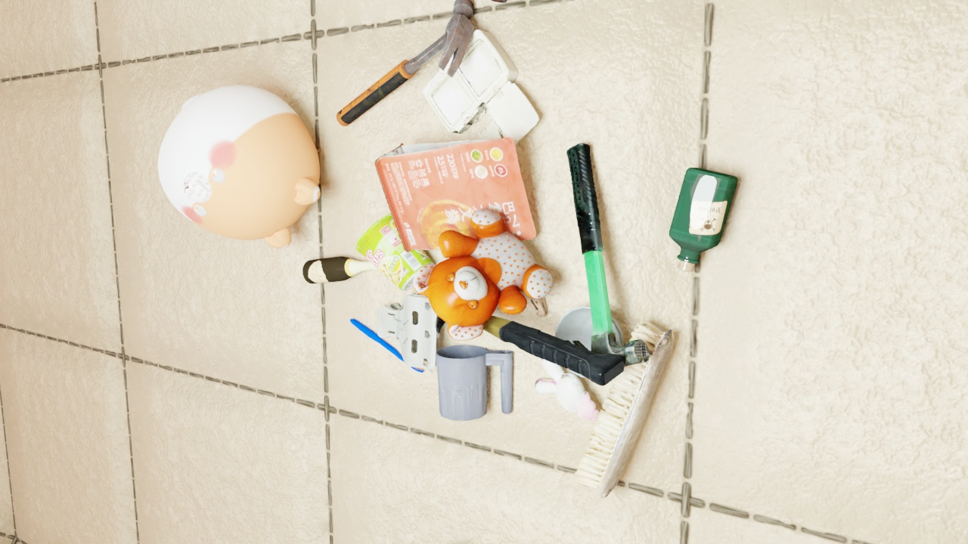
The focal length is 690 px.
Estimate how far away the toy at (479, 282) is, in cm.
98.9
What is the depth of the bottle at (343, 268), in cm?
125.6
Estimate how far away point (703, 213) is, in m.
0.866
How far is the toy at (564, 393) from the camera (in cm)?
104.0
